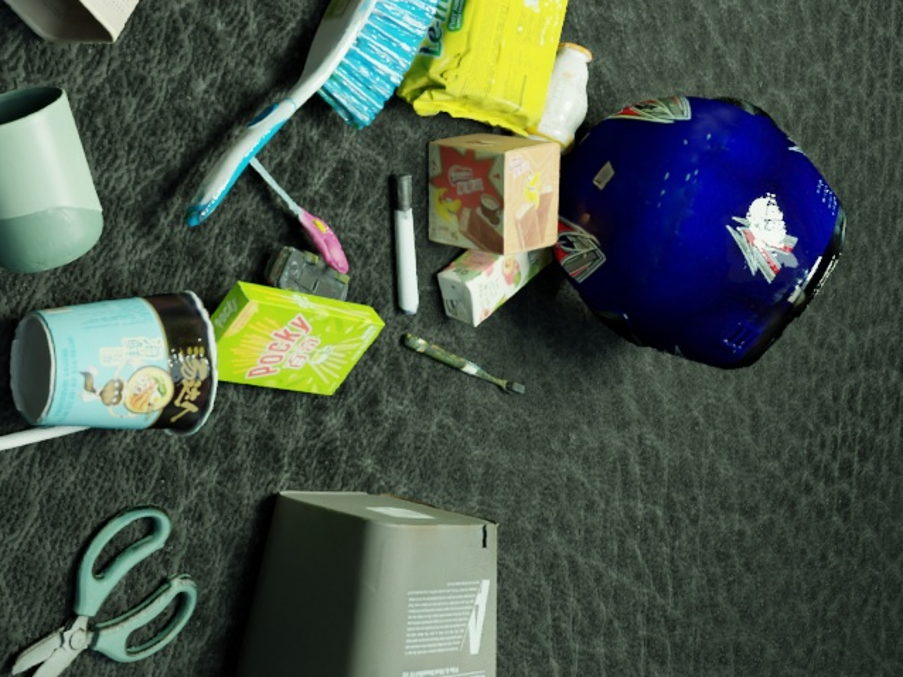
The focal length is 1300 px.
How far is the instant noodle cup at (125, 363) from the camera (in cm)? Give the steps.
Edge pixels: (9, 362), (217, 362)
Real span across the line of sight ≈ 14.8 cm
Span in the image = 217 − 9 = 208 px
Depth = focal length × real span ÷ span in the image = 1300 × 14.8 ÷ 208 = 92.5 cm
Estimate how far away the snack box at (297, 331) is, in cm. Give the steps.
Edge pixels: (211, 316), (370, 347)
Real span across the line of sight ≈ 13.2 cm
Span in the image = √((370 − 211)² + (347 − 316)²) = 162 px
Depth = focal length × real span ÷ span in the image = 1300 × 13.2 ÷ 162 = 105.9 cm
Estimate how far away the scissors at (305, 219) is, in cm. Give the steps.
Edge pixels: (257, 157), (347, 273)
Real span across the line of sight ≈ 11.9 cm
Span in the image = √((347 − 257)² + (273 − 157)²) = 147 px
Depth = focal length × real span ÷ span in the image = 1300 × 11.9 ÷ 147 = 105.2 cm
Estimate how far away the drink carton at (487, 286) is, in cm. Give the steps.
Edge pixels: (459, 320), (548, 247)
Real span across the line of sight ≈ 11.1 cm
Span in the image = √((548 − 459)² + (320 − 247)²) = 115 px
Depth = focal length × real span ÷ span in the image = 1300 × 11.1 ÷ 115 = 125.5 cm
